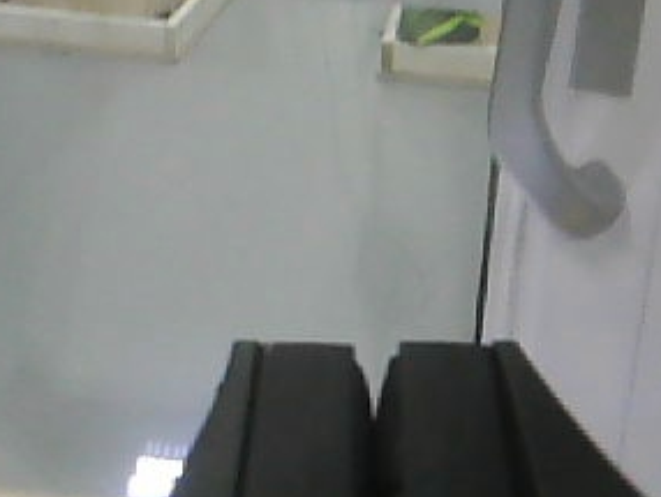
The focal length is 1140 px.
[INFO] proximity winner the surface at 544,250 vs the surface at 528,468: the surface at 528,468
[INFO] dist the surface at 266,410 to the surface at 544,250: 0.45 meters
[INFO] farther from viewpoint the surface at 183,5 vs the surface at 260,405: the surface at 183,5
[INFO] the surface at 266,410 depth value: 0.10 meters
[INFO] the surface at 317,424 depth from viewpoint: 0.10 meters
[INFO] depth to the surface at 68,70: 0.55 meters
